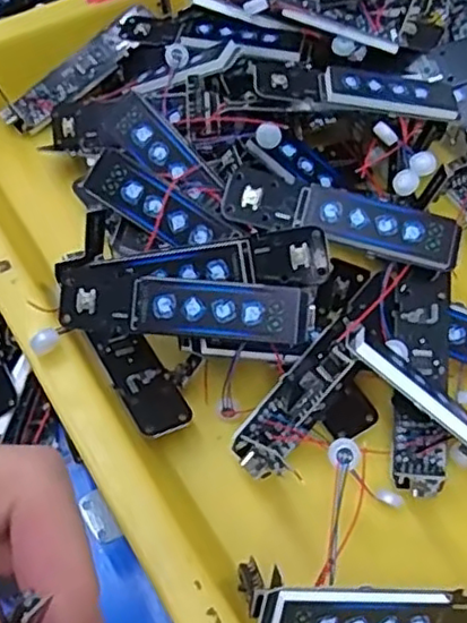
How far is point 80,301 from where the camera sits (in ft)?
0.735

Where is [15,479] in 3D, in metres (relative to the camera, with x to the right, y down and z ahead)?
(-0.049, 0.038, 0.159)

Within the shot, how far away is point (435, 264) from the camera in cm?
22.6

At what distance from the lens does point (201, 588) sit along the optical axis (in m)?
0.186

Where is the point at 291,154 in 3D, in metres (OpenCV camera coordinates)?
(0.022, -0.059, 0.266)

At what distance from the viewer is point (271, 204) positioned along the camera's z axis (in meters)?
0.235

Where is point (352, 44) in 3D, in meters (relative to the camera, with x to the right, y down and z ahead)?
(0.049, -0.109, 0.288)

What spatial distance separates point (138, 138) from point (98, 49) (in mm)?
94

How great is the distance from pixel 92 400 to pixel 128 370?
0.025 m

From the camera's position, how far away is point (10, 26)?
304 millimetres

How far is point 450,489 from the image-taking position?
22.6 centimetres

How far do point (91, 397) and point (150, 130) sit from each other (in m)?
0.094

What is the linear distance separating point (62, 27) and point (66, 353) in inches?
6.55

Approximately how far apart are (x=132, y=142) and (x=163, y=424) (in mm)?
97

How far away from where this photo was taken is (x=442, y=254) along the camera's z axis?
8.87 inches

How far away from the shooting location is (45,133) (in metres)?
0.312

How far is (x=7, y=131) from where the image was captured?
0.309 metres
